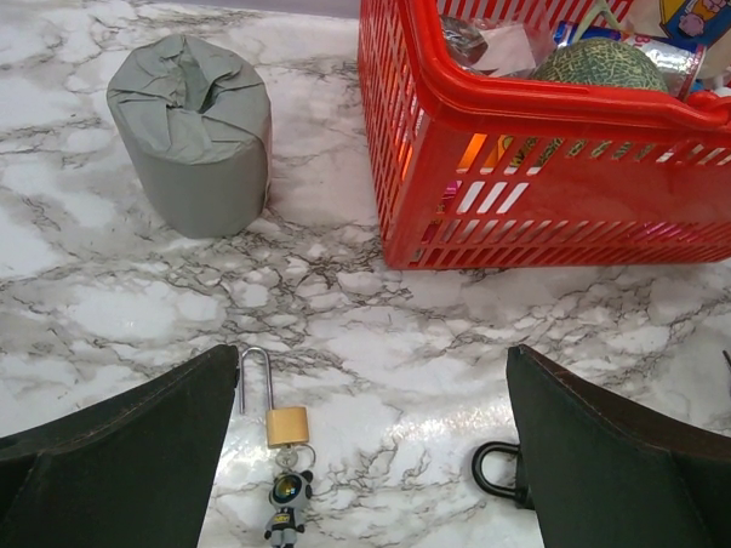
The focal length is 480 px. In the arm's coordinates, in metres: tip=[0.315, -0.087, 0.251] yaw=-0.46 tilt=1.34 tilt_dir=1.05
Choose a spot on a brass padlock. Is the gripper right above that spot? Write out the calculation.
Brass padlock: pixel (286, 423)
Going straight down, the gripper lands at: (310, 456)
Offset right in the picture ≈ -0.020 m
Offset up in the picture ≈ 0.022 m
Picture right, in the arm's axes = (cos(yaw), sin(yaw)) = (cos(-0.46), sin(-0.46)) = (0.896, -0.444)
Picture up, in the arm's axes = (-sin(yaw), cos(yaw)) = (0.444, 0.896)
Move = offset right × picture right + offset up × picture up = -0.020 × (0.896, -0.444) + 0.022 × (0.444, 0.896) = (-0.008, 0.029) m
New position = tip + move = (0.315, -0.087) + (-0.008, 0.029) = (0.307, -0.058) m
Distance to move = √((-0.008)² + 0.029²) = 0.030 m
Lined up (within 0.02 m)? 0.030 ≥ 0.02, so no
